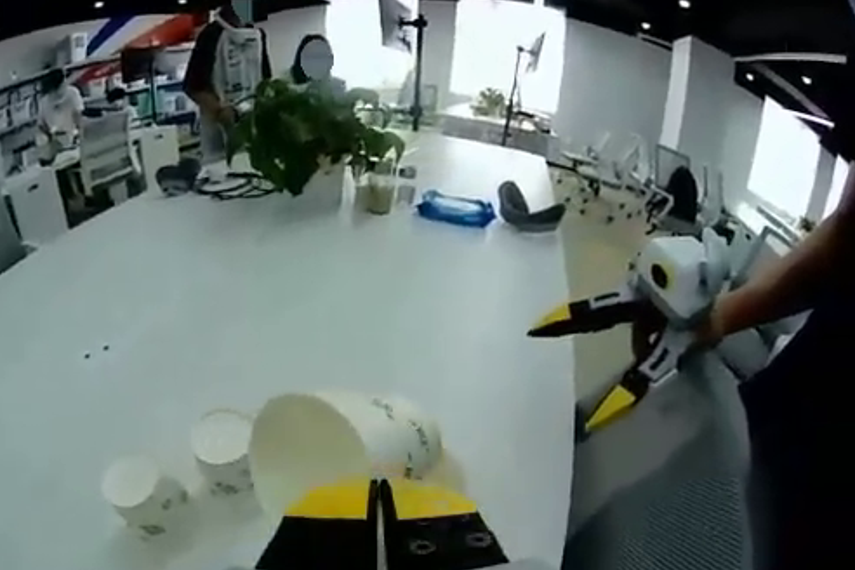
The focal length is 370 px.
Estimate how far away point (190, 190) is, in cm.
95.5
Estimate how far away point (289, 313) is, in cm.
51.4
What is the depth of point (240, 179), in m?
1.016
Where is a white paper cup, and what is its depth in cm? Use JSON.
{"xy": [371, 428], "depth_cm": 13.6}
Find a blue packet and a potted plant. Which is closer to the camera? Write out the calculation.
Blue packet: at (444, 209), depth ≈ 79.9 cm
Potted plant: at (301, 132), depth ≈ 64.6 cm
Comparison: 64.6 < 79.9
Answer: potted plant
